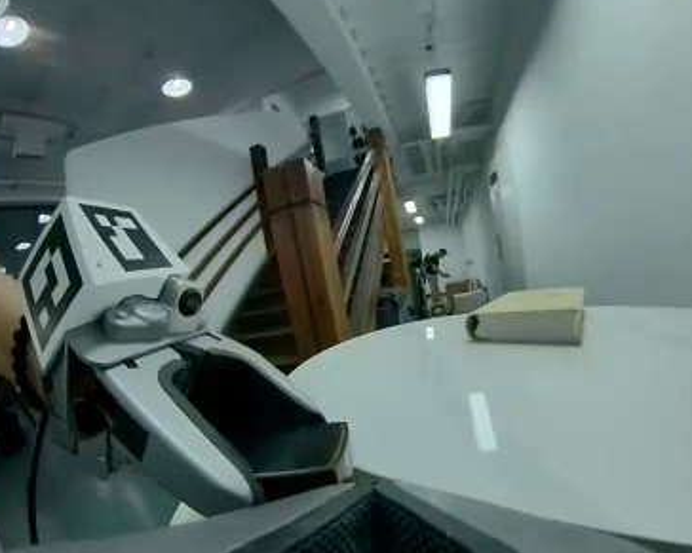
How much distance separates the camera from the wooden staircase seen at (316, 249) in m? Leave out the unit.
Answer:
0.95
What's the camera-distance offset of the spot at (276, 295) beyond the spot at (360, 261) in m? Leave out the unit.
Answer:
0.77
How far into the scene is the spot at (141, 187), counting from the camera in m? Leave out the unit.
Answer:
1.95
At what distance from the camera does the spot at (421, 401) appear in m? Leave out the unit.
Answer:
0.25
